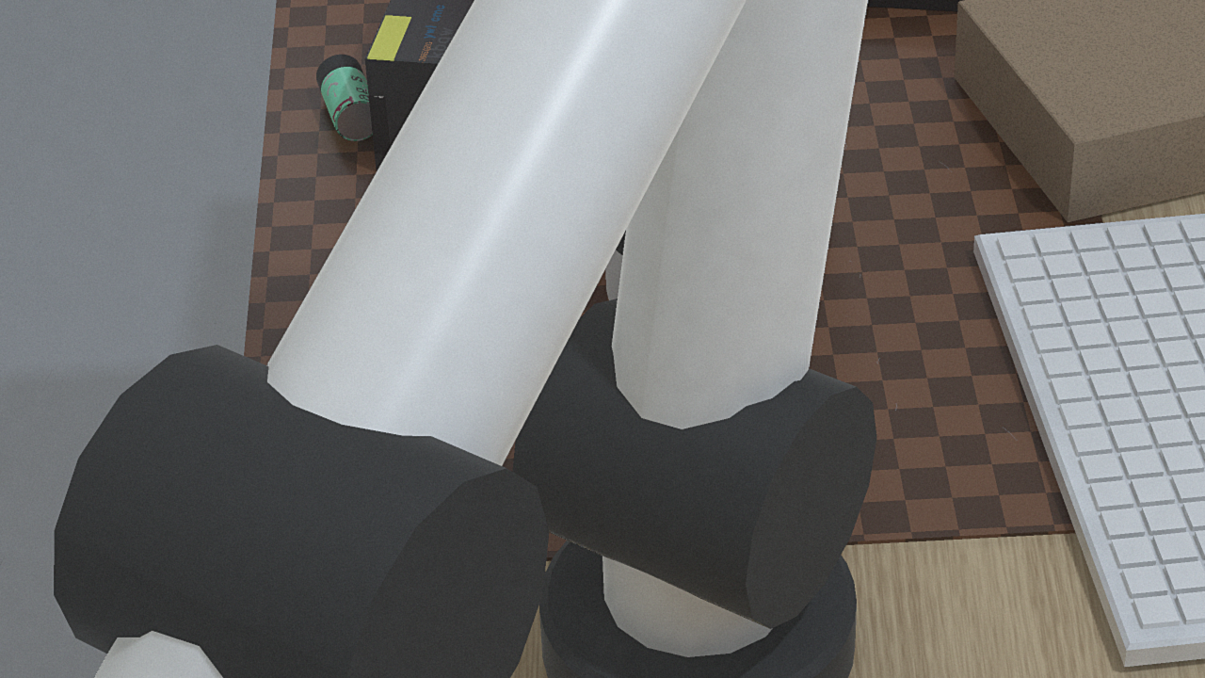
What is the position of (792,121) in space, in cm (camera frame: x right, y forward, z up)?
(7.1, 105.0, 8.2)

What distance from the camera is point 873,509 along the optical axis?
1291 mm

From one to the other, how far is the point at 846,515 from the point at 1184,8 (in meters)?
0.488

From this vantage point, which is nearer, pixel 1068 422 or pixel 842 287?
pixel 1068 422

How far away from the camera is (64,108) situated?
2.863 meters

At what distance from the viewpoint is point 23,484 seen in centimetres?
241.0

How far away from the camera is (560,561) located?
48.03 inches

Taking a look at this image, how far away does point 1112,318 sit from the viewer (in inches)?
53.92

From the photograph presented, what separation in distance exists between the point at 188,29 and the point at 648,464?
6.419 ft

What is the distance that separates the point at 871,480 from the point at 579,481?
225 millimetres

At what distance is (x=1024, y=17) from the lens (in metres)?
1.521

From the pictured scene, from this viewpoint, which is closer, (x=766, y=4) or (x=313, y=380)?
(x=313, y=380)

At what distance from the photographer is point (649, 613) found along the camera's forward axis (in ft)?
3.819

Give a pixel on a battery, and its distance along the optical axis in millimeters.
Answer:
[345,96], 1528 millimeters

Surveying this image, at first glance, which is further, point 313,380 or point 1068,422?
point 1068,422

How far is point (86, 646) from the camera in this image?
2253mm

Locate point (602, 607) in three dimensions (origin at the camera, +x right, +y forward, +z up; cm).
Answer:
(0.0, 119.7, -11.5)

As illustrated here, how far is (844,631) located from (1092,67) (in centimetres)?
42.9
